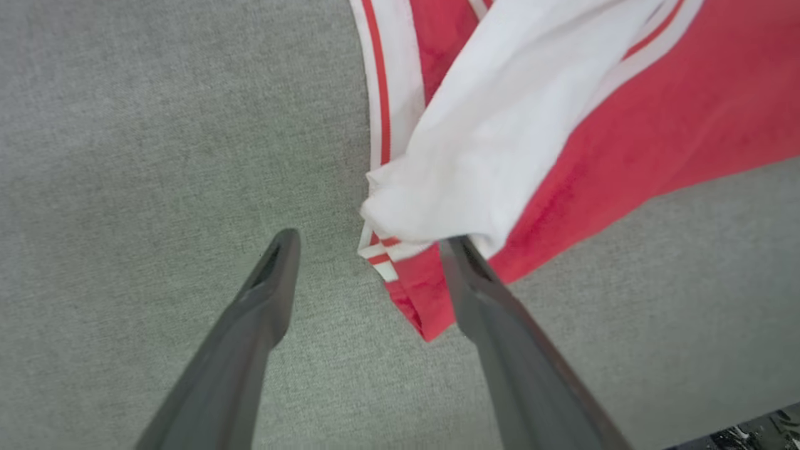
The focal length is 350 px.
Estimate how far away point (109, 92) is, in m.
0.145
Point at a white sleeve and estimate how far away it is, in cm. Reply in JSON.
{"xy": [578, 0], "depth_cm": 12.9}
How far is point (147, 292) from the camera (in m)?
0.146
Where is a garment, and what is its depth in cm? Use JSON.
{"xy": [705, 107], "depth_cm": 13.8}
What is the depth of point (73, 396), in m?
0.146
